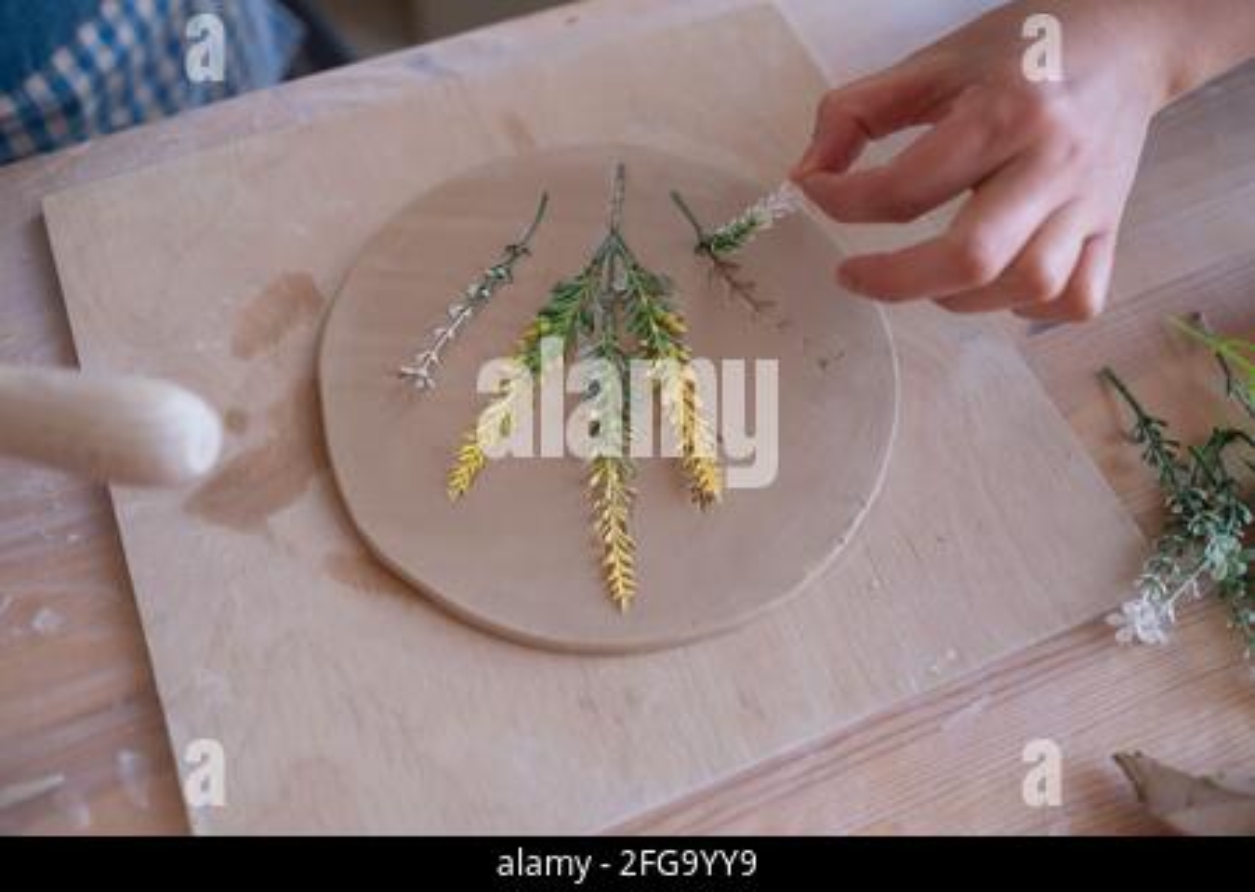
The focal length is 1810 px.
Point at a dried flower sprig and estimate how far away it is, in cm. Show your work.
Pixel: (612, 338)
Opposite edges: (612, 600), (617, 171)
Apparent size = √((617 − 612)² + (600 − 171)²) = 429 px
True size ≈ 16.6 cm
Depth = focal length × true size ÷ apparent size = 1810 × 16.6 ÷ 429 = 70.0 cm
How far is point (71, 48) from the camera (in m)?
0.769
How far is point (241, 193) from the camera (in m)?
0.742
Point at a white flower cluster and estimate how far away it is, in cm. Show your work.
Pixel: (1155, 609)
Opposite edges: (1116, 639), (1203, 570)
Apparent size = √((1203 − 1116)² + (639 − 570)²) = 111 px
True size ≈ 4.1 cm
Depth = focal length × true size ÷ apparent size = 1810 × 4.1 ÷ 111 = 66.9 cm
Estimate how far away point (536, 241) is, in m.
0.727
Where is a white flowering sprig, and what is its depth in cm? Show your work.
Pixel: (469, 308)
Opposite edges: (408, 383), (548, 196)
Apparent size = √((548 − 408)² + (383 − 196)²) = 234 px
True size ≈ 9.1 cm
Depth = focal length × true size ÷ apparent size = 1810 × 9.1 ÷ 234 = 70.4 cm
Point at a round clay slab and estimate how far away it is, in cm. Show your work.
Pixel: (545, 497)
Opposite edges: (322, 369), (891, 441)
Apparent size = √((891 − 322)² + (441 − 369)²) = 574 px
True size ≈ 21.6 cm
Depth = focal length × true size ÷ apparent size = 1810 × 21.6 ÷ 574 = 68.1 cm
